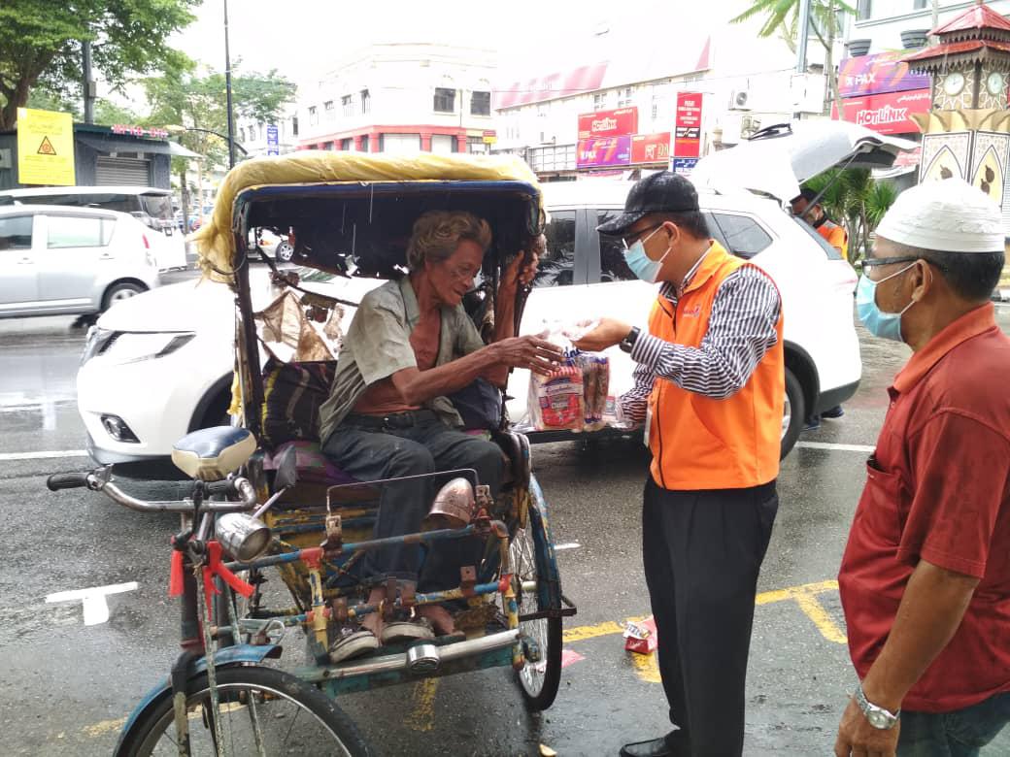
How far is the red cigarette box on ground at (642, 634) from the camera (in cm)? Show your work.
Edge pixels: (641, 618), (642, 654)
Real size ~ 15.3 cm
Apparent size = sqrt((642 - 641)**2 + (654 - 618)**2) = 36 px
Focal length ~ 860 px
Depth = focal length * real size / apparent size = 860 * 15.3 / 36 = 365.5 cm
